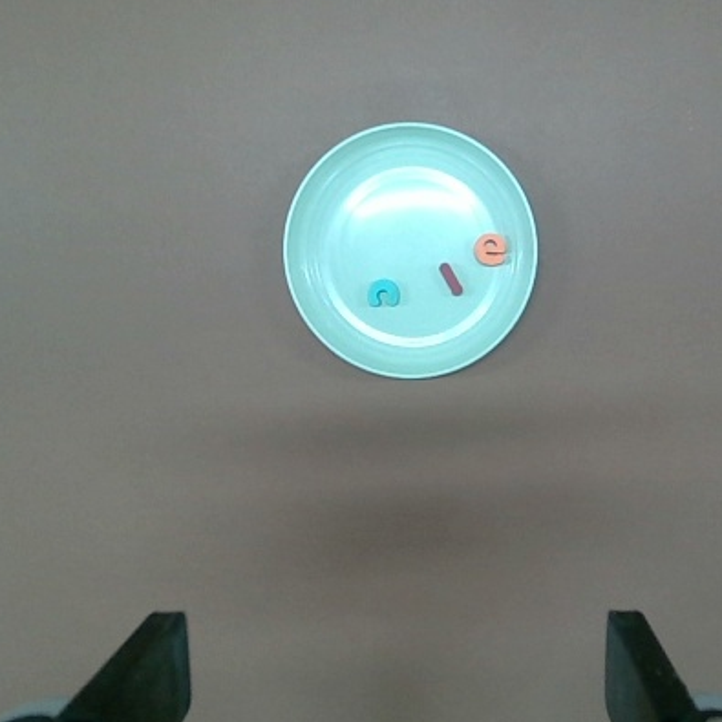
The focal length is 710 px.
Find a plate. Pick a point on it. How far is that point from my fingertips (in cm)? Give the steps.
Where the fingertips would meet: at (399, 626), depth ≈ 16.4 cm
Plate: at (392, 282), depth ≈ 57.3 cm
Forward = object depth - fingertip depth = 57.3 - 16.4 = 40.9 cm
Right of the fingertips ≈ -3.2 cm
Down from the fingertips ≈ -12.4 cm
Distance = √(forward² + right² + down²) = √(40.9² + (-3.2)² + (-12.4)²) = 42.9 cm
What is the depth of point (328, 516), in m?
0.609
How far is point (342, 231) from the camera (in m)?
0.567
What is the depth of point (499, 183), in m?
0.548
